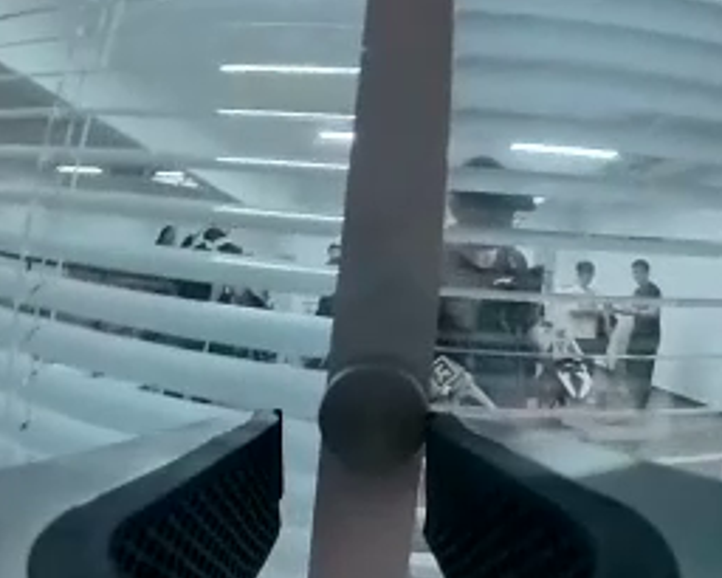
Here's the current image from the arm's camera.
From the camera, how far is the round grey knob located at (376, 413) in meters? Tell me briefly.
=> Roughly 0.118 meters from the viewpoint.
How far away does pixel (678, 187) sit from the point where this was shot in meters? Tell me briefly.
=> The depth is 0.131 meters.
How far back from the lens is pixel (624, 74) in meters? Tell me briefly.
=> The camera is 0.128 meters from pixel (624, 74).
